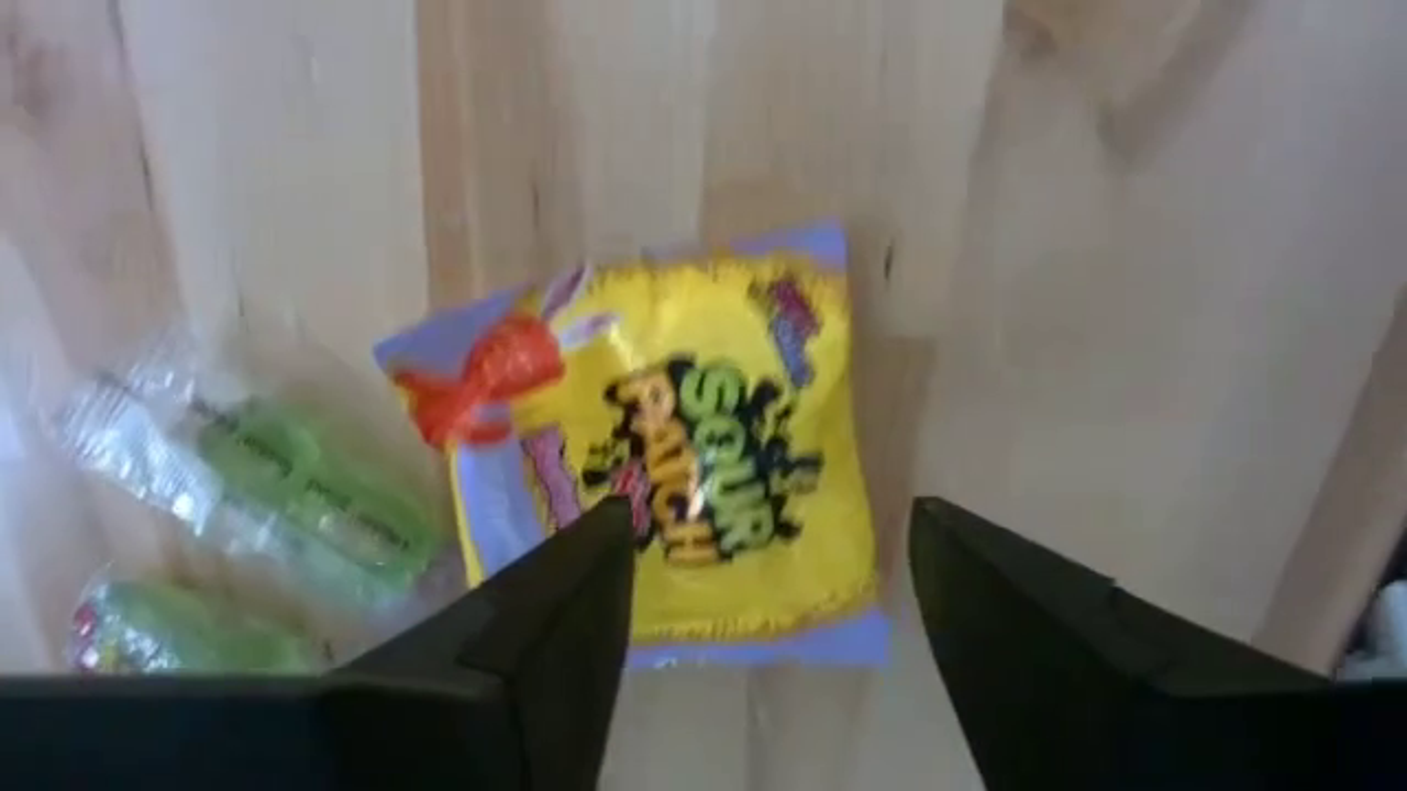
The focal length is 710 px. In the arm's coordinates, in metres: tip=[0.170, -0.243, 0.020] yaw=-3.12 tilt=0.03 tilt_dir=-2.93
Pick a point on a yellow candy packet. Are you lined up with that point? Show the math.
Yellow candy packet: at (638, 381)
Going straight down, the gripper lands at: (765, 482)
Offset right in the picture ≈ -0.022 m
Offset up in the picture ≈ 0.018 m
Picture right, in the arm's axes = (cos(yaw), sin(yaw)) = (cos(-3.12), sin(-3.12)) = (-1.000, -0.022)
Picture up, in the arm's axes = (-sin(yaw), cos(yaw)) = (0.022, -1.000)
Move = offset right * picture right + offset up * picture up = -0.022 * (-1.000, -0.022) + 0.018 * (0.022, -1.000) = (0.022, -0.018) m
New position = tip + move = (0.170, -0.243) + (0.022, -0.018) = (0.192, -0.261) m
Length of the move = sqrt(0.022^2 + (-0.018)^2) = 0.028 m
Lined up (within 0.02 m)? 0.028 >= 0.02, so no
